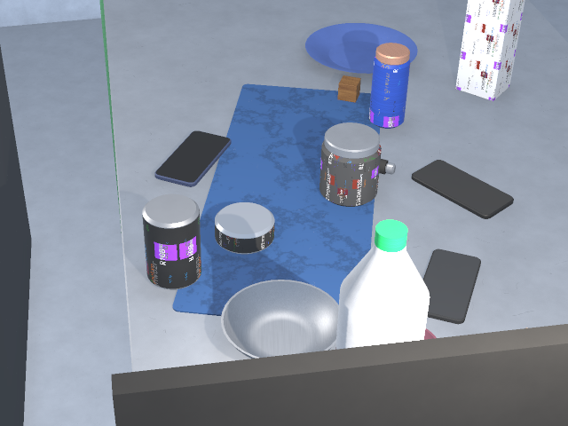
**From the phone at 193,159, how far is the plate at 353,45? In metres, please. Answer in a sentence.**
I'd say 0.51 metres.

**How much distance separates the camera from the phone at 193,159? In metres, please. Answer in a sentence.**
Its depth is about 1.56 metres.

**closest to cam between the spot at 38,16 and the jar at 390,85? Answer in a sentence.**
It's the jar at 390,85.

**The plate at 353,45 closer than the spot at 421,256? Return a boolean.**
False

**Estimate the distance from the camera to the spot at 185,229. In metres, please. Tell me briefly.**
1.26 metres or so.

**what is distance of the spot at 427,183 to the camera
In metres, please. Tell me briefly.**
Looks like 1.53 metres.

